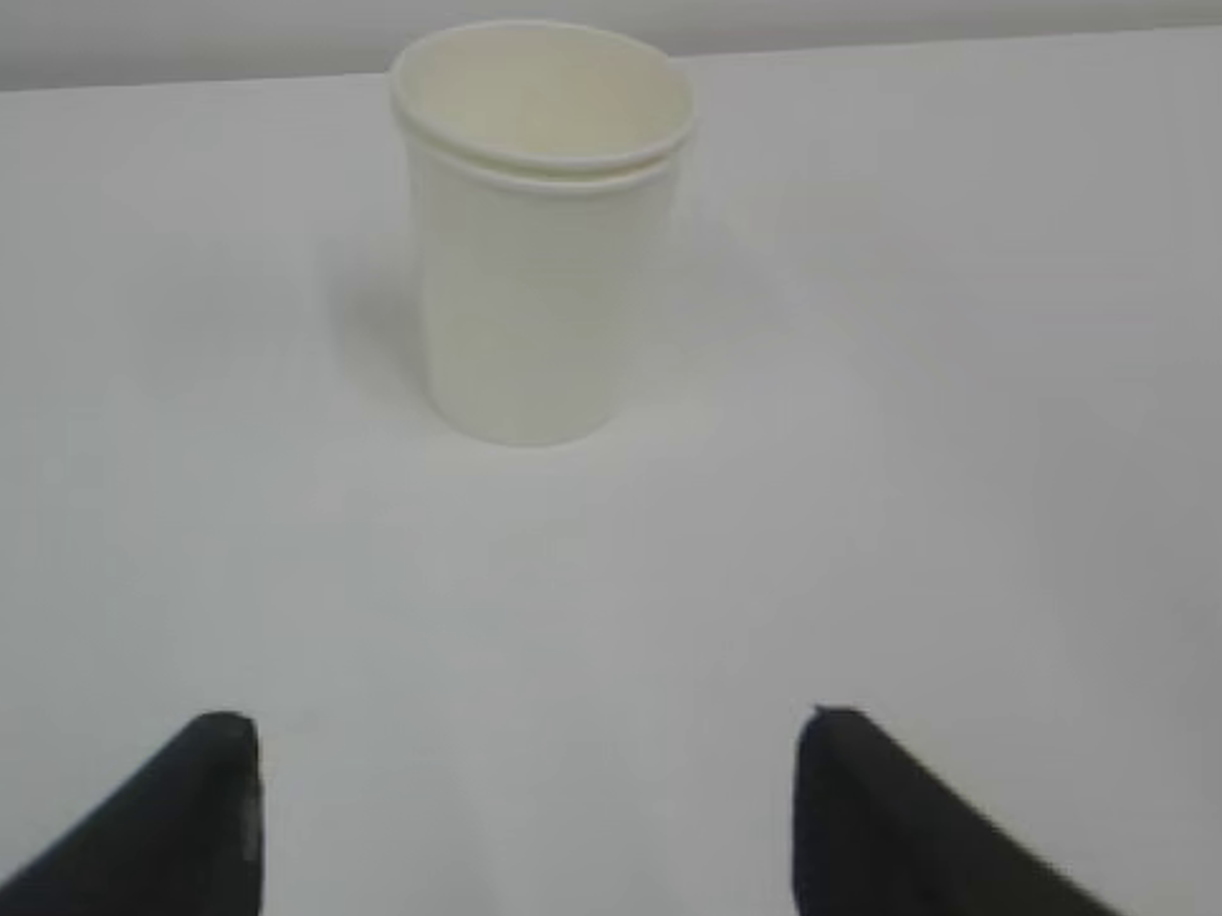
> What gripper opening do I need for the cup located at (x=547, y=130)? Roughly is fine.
59 mm
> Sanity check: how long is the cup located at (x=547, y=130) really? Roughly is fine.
104 mm
